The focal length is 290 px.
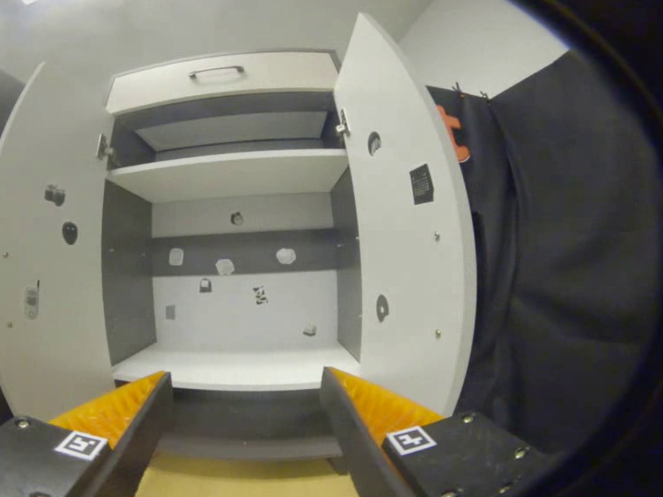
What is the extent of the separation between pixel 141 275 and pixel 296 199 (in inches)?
17.70

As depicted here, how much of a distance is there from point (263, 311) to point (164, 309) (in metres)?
0.266

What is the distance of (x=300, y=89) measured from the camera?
43.6 cm

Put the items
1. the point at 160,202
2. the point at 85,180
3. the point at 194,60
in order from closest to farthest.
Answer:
the point at 85,180, the point at 194,60, the point at 160,202

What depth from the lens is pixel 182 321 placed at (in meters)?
0.631

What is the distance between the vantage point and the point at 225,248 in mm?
662

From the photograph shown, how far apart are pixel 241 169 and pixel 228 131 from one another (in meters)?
0.219

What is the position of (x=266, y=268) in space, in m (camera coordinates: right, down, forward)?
(-0.161, 0.058, 0.683)

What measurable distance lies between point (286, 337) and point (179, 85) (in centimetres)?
71.0

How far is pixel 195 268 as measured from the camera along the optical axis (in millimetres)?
644

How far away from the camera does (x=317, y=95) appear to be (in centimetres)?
46.3

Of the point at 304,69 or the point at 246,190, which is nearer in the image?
the point at 304,69

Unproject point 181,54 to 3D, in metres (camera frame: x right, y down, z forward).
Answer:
(-0.268, -0.488, 0.400)

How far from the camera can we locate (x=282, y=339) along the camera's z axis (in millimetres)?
686

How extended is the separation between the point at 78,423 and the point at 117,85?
661 millimetres

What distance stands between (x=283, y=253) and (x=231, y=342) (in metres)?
0.298

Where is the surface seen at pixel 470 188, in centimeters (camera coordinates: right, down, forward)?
(46.7, -21.3, 81.4)

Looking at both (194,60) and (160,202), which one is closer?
(194,60)

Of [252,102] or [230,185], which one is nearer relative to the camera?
[252,102]

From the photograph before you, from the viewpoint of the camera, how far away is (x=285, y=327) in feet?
2.262

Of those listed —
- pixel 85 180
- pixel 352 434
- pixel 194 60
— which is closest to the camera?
pixel 352 434

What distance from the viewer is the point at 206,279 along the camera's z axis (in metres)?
0.649

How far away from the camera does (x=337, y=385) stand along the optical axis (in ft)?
0.432
